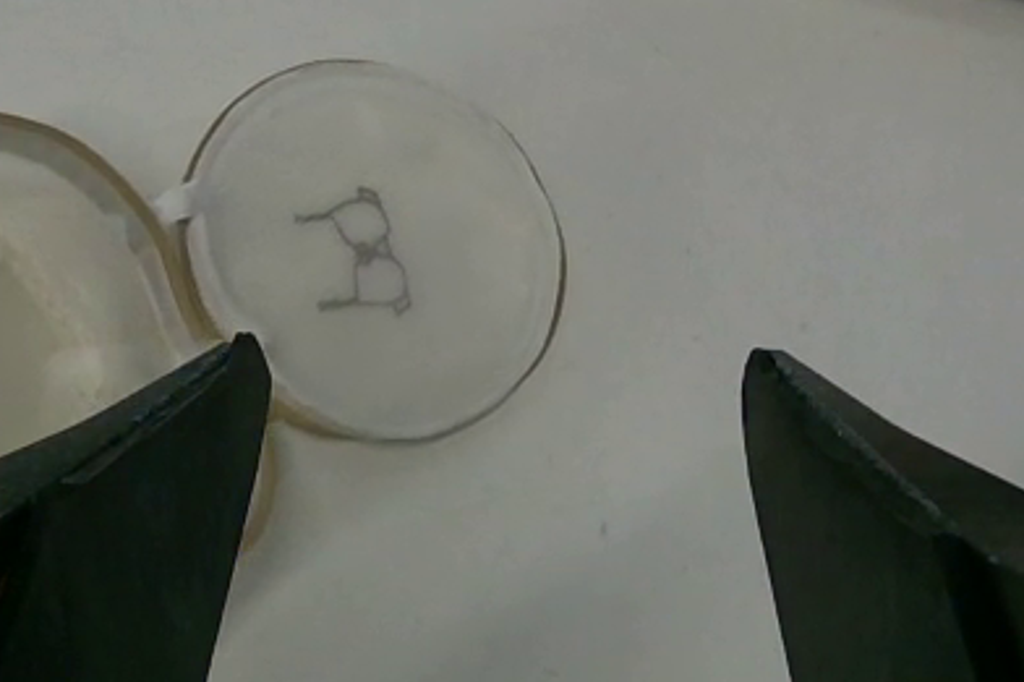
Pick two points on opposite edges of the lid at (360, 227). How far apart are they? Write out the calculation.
Real span ≈ 16.5 cm
Edges: (244, 94), (505, 393)
Span in the image = √((505 − 244)² + (393 − 94)²) = 397 px
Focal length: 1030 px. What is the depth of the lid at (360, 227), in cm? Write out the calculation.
Depth = focal length × real span ÷ span in the image = 1030 × 16.5 ÷ 397 = 42.8 cm
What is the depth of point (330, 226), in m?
0.42
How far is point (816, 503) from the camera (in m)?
0.11
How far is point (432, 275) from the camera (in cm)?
43.0
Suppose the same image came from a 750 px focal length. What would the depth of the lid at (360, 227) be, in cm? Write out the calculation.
Depth = focal length × real span ÷ span in the image = 750 × 16.5 ÷ 397 = 31.2 cm
